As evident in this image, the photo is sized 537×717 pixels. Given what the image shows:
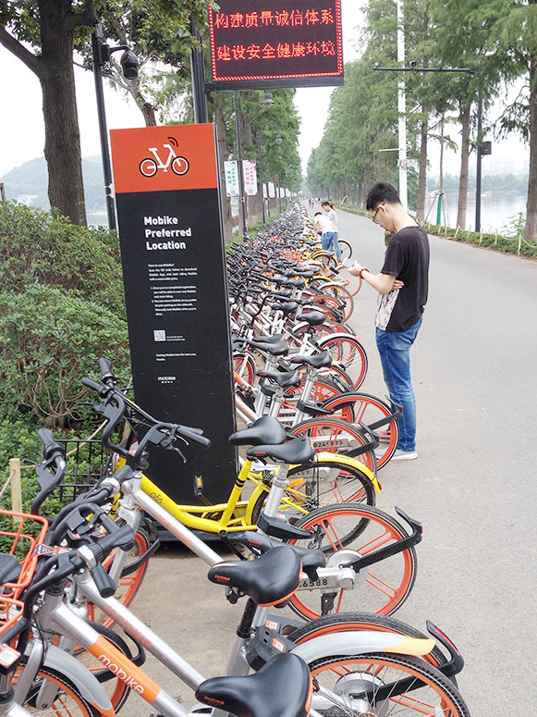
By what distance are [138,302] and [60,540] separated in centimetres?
237

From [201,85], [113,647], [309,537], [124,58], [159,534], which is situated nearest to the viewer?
[113,647]

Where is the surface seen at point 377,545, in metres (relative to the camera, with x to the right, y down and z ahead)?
(0.59, 1.01, 3.93)

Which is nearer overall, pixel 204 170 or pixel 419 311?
pixel 204 170

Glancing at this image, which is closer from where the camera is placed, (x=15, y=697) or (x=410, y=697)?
(x=15, y=697)

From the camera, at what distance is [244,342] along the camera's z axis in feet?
18.9

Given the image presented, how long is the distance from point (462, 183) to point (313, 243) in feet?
53.5

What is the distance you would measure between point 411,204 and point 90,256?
1454 inches

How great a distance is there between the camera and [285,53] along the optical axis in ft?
26.2

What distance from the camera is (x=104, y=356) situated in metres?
5.47

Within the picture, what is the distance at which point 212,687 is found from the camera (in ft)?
6.16

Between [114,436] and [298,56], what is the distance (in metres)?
6.29

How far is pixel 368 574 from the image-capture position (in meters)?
3.63

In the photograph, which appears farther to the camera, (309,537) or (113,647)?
(309,537)

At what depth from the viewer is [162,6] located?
7819mm

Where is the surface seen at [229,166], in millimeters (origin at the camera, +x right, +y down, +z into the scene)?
(-1130, -5643, 21507)

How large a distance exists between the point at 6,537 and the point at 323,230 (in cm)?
1385

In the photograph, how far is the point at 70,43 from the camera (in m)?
9.23

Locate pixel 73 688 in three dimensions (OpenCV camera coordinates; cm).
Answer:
(-65, 110, 246)

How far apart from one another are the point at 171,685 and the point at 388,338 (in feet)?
10.1

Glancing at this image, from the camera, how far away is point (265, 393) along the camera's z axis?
4.38 m

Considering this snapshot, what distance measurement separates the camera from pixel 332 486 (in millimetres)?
4041

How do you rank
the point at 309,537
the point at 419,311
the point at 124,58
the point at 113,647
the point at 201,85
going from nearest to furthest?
1. the point at 113,647
2. the point at 309,537
3. the point at 419,311
4. the point at 201,85
5. the point at 124,58
